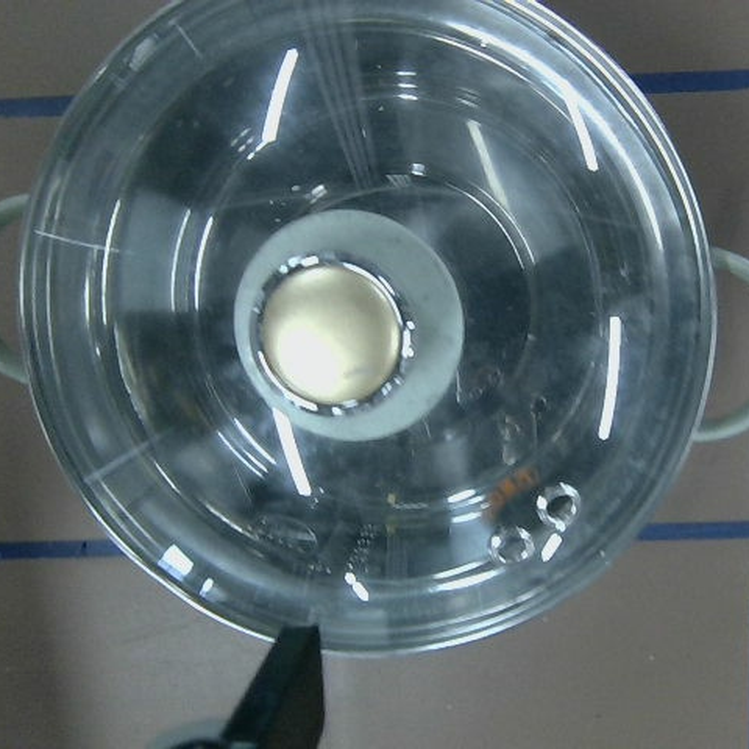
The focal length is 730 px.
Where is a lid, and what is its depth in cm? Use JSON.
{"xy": [367, 295], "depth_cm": 19.0}
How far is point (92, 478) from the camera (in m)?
0.263
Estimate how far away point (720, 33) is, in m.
0.371
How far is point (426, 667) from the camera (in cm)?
41.9
